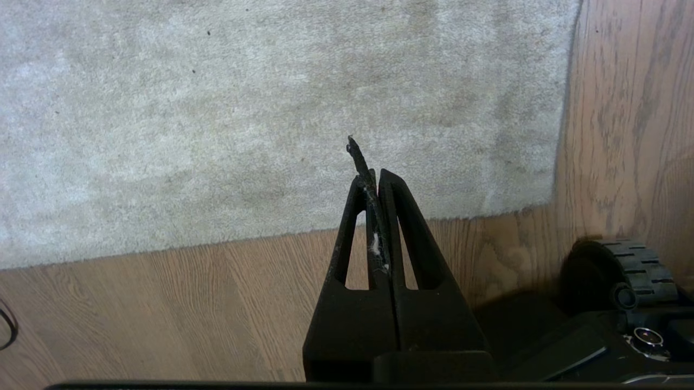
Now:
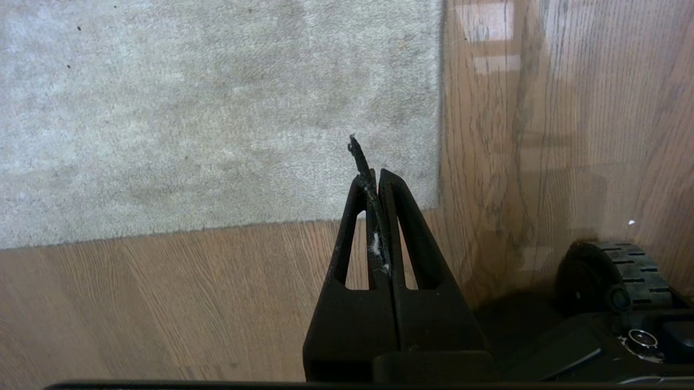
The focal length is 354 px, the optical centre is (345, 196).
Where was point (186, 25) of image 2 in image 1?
[316, 26]
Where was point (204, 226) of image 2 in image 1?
[312, 228]
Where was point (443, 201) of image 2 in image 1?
[556, 196]
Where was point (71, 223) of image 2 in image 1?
[179, 229]
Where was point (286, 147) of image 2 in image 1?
[405, 146]
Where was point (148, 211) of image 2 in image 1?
[258, 215]
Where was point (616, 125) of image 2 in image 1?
out of view
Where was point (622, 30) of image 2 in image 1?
out of view
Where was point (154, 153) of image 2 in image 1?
[270, 156]
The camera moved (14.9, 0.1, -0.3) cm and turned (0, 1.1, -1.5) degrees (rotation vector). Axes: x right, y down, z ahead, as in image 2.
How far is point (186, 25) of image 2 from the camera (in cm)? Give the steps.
In image 1: (316, 26)
Lens distortion: small
With the camera's turn undone = (316, 26) rotated by (0, -1.1, 1.5) degrees = (314, 25)
Disparity in x = 314 − 186 = 128 px
Pixels from centre = 314 − 345 = -31 px
Depth = (focal length × move right − pixels from centre × move ahead) / disparity = (354 × 14.9 − (-31) × (-0.3)) / 128 = (5274.6 − 9.3) / 128 = 5265.3 / 128 = 41.1 cm
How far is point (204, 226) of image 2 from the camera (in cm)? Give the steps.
In image 1: (312, 228)
Lens distortion: small
With the camera's turn undone = (312, 228) rotated by (0, -1.1, 1.5) degrees = (304, 227)
Disparity in x = 304 − 204 = 100 px
Pixels from centre = 304 − 345 = -41 px
Depth = (focal length × move right − pixels from centre × move ahead) / disparity = (354 × 14.9 − (-41) × (-0.3)) / 100 = (5274.6 − 12.3) / 100 = 5262.3 / 100 = 52.6 cm
